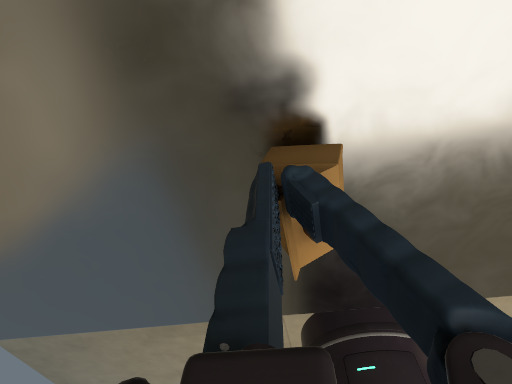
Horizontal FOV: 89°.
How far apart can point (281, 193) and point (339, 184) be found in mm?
58

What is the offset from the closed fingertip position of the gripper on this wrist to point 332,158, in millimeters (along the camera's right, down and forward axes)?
(48, -19, 13)

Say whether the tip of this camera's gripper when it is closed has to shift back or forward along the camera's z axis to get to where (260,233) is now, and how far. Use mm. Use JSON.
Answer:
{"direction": "back", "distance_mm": 77}

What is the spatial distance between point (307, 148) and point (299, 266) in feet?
0.354

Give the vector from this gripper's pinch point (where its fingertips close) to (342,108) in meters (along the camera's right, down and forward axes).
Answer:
(0.069, -0.074, 0.054)

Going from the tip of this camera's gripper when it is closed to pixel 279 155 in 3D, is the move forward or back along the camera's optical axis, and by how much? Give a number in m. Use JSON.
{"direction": "forward", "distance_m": 0.037}

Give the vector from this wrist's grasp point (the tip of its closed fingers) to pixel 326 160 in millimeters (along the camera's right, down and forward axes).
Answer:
(42, -17, 12)

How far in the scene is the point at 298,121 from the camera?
266 mm

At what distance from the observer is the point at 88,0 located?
0.710 ft

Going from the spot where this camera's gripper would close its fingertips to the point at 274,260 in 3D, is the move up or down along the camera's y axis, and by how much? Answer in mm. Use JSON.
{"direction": "down", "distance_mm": 41}

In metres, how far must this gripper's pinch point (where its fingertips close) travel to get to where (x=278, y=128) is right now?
0.089

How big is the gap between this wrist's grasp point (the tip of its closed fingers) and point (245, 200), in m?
0.124

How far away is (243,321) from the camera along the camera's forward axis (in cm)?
9.0

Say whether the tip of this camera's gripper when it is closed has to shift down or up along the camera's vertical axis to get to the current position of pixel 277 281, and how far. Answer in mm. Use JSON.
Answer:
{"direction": "down", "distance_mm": 53}

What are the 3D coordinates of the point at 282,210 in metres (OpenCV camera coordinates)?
(0.019, 0.013, 0.187)

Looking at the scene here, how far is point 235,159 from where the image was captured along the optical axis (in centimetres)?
29.2

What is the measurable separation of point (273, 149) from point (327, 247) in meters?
0.107

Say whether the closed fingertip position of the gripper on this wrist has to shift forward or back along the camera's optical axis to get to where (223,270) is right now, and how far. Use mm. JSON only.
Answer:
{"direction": "back", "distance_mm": 90}

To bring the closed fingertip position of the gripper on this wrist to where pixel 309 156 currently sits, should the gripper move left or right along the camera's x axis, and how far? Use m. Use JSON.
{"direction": "right", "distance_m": 0.031}

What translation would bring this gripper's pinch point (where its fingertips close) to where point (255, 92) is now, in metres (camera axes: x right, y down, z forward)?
(-0.016, -0.087, 0.049)
